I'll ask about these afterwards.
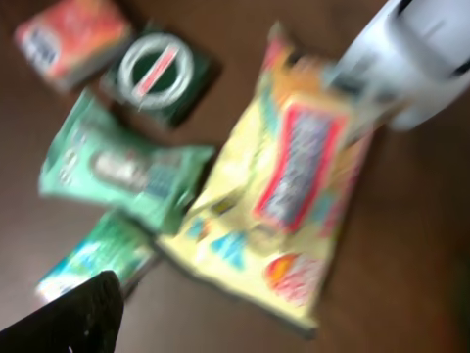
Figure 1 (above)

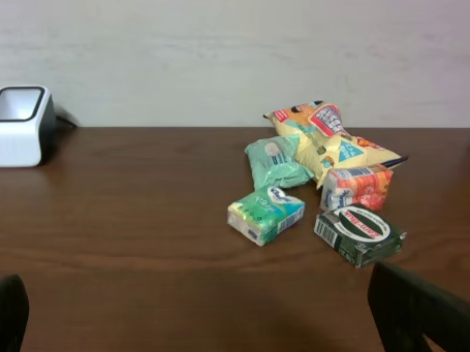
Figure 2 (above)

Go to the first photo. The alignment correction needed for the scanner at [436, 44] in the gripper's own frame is 118 mm right and 62 mm up.
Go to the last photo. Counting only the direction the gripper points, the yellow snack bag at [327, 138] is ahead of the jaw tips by 365 mm.
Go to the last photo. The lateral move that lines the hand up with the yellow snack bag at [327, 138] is 185 mm right.
